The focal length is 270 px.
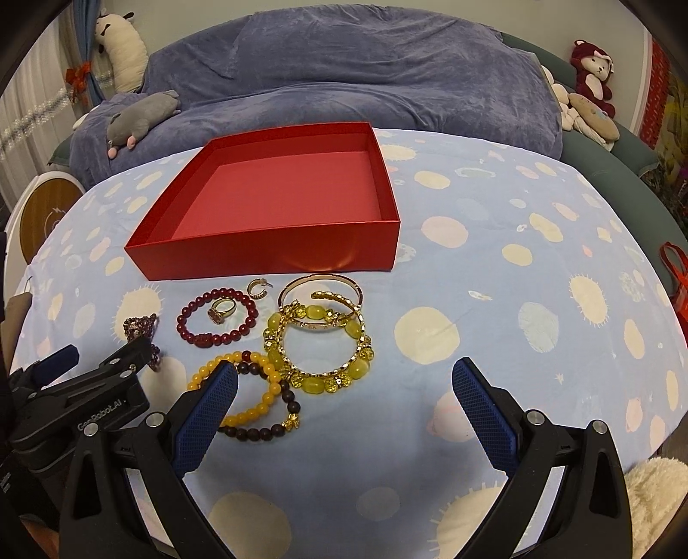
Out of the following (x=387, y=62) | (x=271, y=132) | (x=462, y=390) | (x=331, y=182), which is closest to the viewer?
(x=462, y=390)

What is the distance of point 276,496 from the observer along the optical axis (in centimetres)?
11.5

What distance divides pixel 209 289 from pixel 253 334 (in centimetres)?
6.6

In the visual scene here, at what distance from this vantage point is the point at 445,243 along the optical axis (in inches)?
9.16

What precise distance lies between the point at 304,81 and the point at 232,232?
3.823 feet

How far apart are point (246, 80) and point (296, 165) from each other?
43.37 inches

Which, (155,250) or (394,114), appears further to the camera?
(394,114)

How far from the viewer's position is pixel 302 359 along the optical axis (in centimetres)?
17.1

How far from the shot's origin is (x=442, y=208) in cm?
26.8

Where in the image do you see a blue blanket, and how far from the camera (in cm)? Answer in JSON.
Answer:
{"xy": [344, 77], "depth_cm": 90.3}

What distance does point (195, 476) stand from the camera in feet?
0.383

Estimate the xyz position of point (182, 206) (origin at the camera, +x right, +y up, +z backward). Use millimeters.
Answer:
(-198, 101, -270)

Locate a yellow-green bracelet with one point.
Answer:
[317,382]

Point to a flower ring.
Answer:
(220,310)

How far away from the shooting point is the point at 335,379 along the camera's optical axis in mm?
156

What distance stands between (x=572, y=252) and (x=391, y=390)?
27.0 centimetres

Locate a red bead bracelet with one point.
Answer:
(182, 323)

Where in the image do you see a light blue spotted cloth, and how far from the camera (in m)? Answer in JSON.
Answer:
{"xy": [473, 301], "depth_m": 0.193}

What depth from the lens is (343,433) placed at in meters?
0.140

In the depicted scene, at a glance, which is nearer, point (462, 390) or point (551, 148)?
point (462, 390)

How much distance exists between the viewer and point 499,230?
0.808 ft

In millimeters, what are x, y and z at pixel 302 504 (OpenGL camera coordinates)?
(-24, -120, -112)

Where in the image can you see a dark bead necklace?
[140,324]
